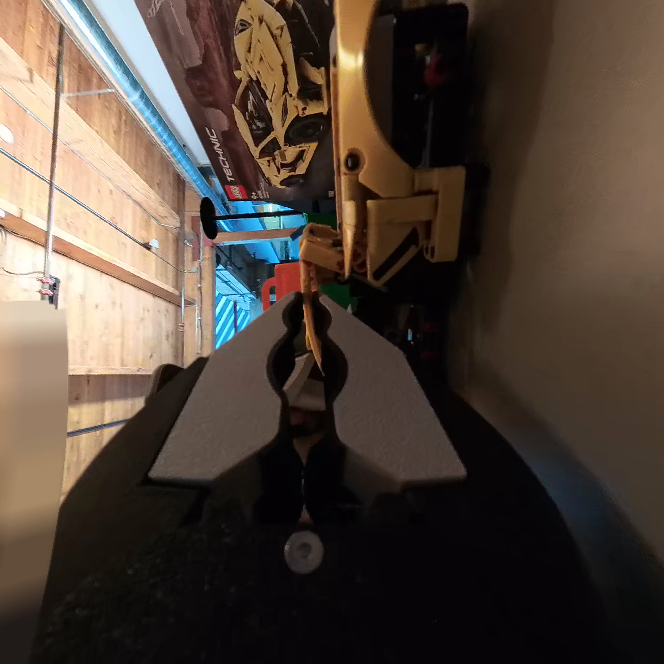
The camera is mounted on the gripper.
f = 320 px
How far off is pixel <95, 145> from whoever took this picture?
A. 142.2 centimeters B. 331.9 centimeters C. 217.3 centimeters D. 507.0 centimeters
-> B
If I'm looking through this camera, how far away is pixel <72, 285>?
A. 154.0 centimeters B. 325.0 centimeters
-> B
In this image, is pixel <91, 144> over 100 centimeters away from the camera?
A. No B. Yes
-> B
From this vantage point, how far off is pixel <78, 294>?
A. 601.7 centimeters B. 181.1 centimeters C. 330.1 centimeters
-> C
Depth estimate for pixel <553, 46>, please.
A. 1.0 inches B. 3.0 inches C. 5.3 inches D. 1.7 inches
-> B
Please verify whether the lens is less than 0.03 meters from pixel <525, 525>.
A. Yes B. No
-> B
